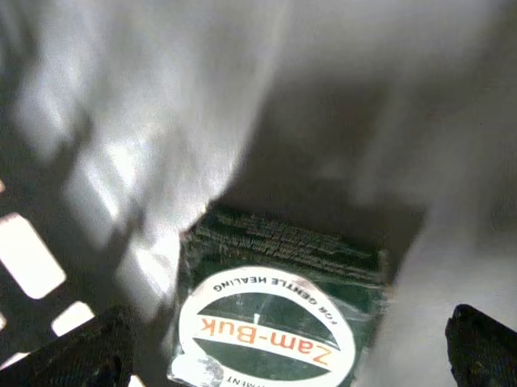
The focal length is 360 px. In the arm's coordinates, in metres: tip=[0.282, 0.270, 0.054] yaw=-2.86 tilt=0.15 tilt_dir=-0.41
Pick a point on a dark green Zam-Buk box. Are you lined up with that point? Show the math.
Dark green Zam-Buk box: at (281, 294)
Going straight down, the gripper lands at: (289, 298)
Error right in the picture ≈ -0.003 m
Error up in the picture ≈ 0.002 m
Picture right, in the arm's axes = (cos(yaw), sin(yaw)) = (cos(-2.86), sin(-2.86)) = (-0.961, -0.278)
Picture up, in the arm's axes = (-sin(yaw), cos(yaw)) = (0.278, -0.961)
Move = error right × picture right + error up × picture up = -0.003 × (-0.961, -0.278) + 0.002 × (0.278, -0.961) = (0.003, -0.001) m
Goal = tip + move = (0.282, 0.270) + (0.003, -0.001) = (0.285, 0.269) m
Distance to move = √(0.003² + (-0.001)²) = 0.003 m
Lined up (within 0.02 m)? 0.003 < 0.02, so yes
